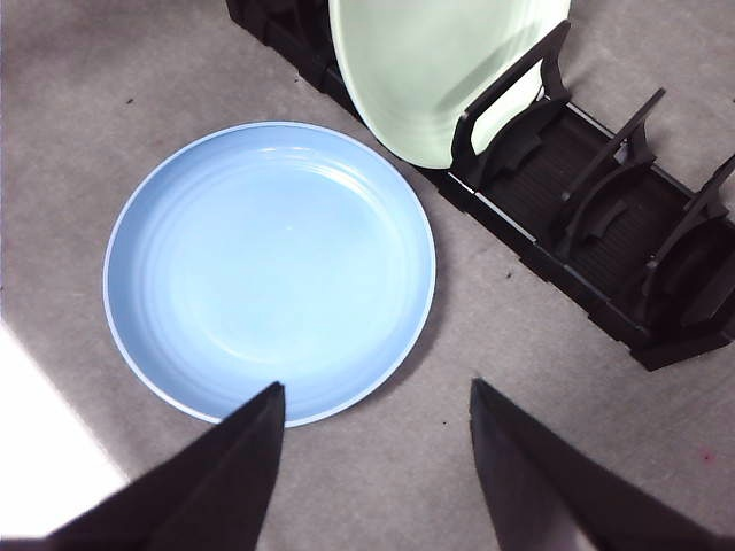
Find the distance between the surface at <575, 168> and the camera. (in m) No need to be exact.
About 0.37 m from the camera.
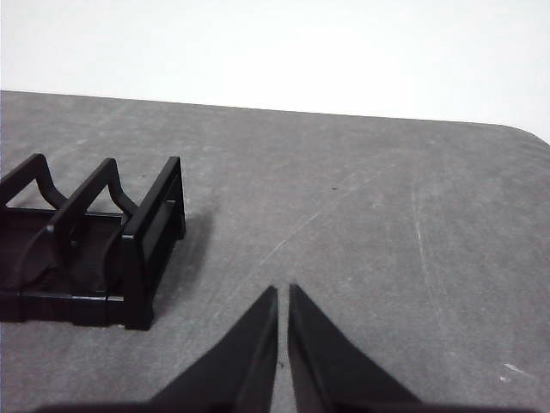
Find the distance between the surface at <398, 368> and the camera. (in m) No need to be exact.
About 0.25 m from the camera.
